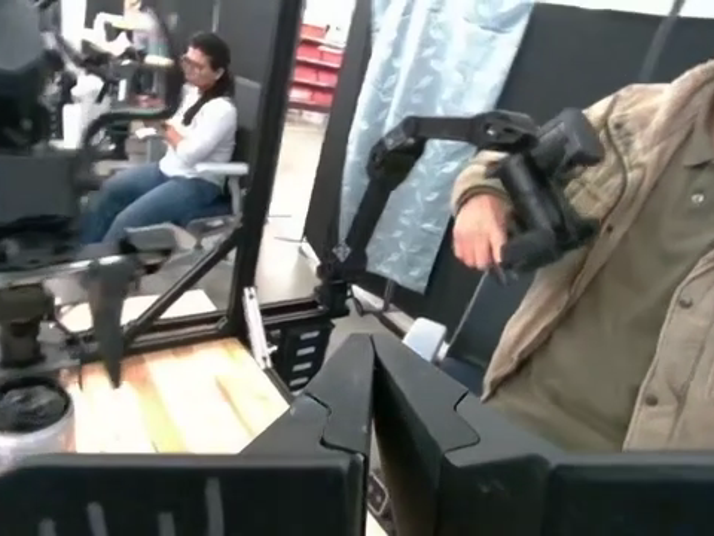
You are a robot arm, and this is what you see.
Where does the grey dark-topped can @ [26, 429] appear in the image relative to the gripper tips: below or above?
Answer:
below
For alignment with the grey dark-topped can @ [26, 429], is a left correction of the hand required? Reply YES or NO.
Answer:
YES
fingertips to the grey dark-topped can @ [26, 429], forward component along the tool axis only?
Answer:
about 15.6 cm
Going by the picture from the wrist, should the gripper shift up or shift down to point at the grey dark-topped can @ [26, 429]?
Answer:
down
